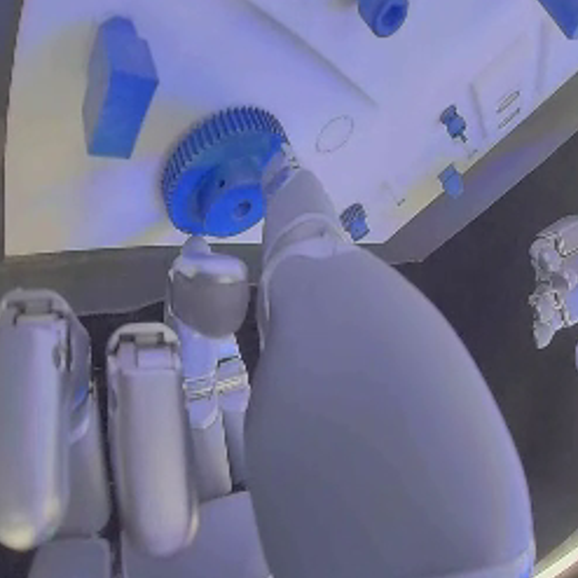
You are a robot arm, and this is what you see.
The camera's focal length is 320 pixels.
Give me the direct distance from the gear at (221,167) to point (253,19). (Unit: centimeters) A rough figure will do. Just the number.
5

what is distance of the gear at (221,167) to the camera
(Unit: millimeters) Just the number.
118

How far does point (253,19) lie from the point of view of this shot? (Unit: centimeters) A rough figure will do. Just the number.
9

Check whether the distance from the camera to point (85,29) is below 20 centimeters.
yes

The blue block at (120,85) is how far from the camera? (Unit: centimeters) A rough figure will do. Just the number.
6

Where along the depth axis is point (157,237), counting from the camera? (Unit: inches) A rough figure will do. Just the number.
6

